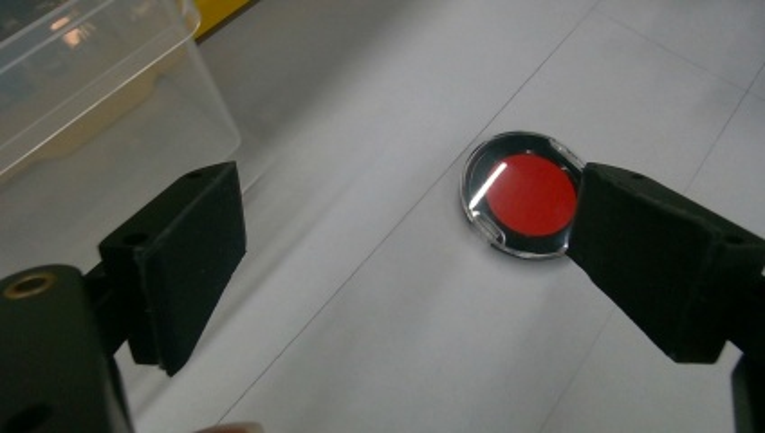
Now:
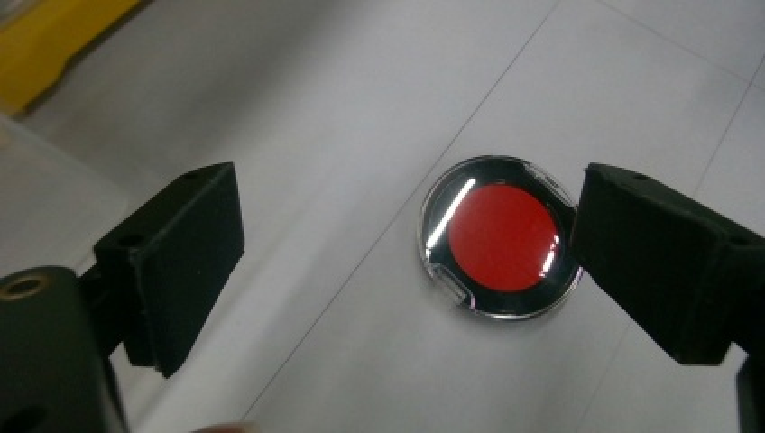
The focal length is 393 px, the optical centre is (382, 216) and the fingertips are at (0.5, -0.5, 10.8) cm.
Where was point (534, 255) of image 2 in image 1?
[556, 208]
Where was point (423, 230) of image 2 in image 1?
[464, 186]
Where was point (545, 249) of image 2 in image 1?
[565, 205]
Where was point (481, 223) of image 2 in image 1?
[512, 183]
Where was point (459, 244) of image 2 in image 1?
[494, 198]
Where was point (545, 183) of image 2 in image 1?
[566, 155]
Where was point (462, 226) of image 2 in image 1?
[497, 185]
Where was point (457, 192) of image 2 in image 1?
[493, 159]
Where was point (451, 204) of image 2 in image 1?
[488, 168]
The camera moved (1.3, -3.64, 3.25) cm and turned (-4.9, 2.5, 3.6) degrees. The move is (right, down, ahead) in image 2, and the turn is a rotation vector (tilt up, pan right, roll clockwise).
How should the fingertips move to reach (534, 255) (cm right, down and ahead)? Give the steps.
Same point in image 1: (556, 208)
Lens distortion: small
Corrected for the turn = (556, 208) rotated by (4.9, -2.5, -3.6) degrees = (535, 164)
Parallax in y = 164 − 255 = -91 px
Pixels from centre = 164 − 216 = -52 px
Depth = (focal length × move down − pixels from centre × move ahead) / parallax = (393 × (-3.64) − (-52) × 3.25) / (-91) = (-1430.52 − (-169)) / (-91) = -1261.52 / (-91) = 13.9 cm
Right of the camera = (x − centre x) × depth / focal length = (534 − 382) × 13.9 / 393 = 5.4 cm
Down from the camera = (y − centre y) × depth / focal length = (255 − 216) × 13.9 / 393 = 1.4 cm
From the fingertips = (right, down, depth) − fingertips = (5.4, 1.4, 13.9) − (0.5, -0.5, 10.8) = (4.9, 1.9, 3.1) cm
Between the fingers? no
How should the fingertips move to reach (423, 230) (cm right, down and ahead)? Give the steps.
Same point in image 1: (464, 186)
Lens distortion: small
Corrected for the turn = (464, 186) rotated by (4.9, -2.5, -3.6) degrees = (444, 148)
Parallax in y = 148 − 230 = -82 px
Pixels from centre = 148 − 216 = -68 px
Depth = (focal length × move down − pixels from centre × move ahead) / parallax = (393 × (-3.64) − (-68) × 3.25) / (-82) = (-1430.52 − (-221)) / (-82) = -1209.52 / (-82) = 14.8 cm
Right of the camera = (x − centre x) × depth / focal length = (423 − 382) × 14.8 / 393 = 1.5 cm
Down from the camera = (y − centre y) × depth / focal length = (230 − 216) × 14.8 / 393 = 0.5 cm
From the fingertips = (right, down, depth) − fingertips = (1.5, 0.5, 14.8) − (0.5, -0.5, 10.8) = (1.0, 1.0, 4.0) cm
Between the fingers? no
